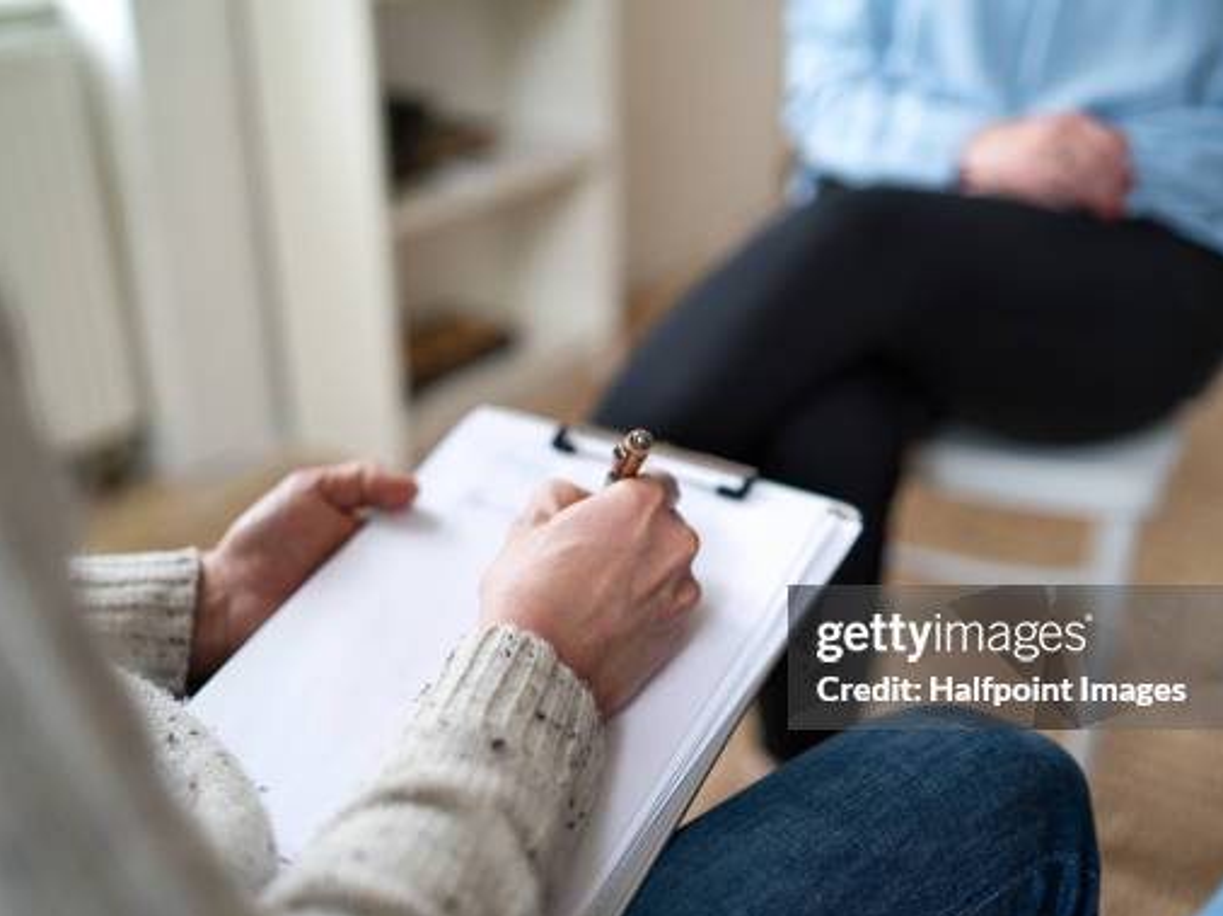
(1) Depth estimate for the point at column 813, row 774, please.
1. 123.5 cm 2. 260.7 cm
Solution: 1
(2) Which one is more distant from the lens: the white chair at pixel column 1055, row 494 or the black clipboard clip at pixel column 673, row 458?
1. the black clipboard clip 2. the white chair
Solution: 2
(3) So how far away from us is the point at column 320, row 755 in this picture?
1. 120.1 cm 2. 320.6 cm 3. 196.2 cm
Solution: 1
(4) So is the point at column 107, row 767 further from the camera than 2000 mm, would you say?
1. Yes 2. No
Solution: 2
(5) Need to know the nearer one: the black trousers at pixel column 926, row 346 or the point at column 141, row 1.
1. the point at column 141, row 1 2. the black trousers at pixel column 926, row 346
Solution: 2
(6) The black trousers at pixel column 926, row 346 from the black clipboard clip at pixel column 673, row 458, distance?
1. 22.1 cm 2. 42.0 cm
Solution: 2
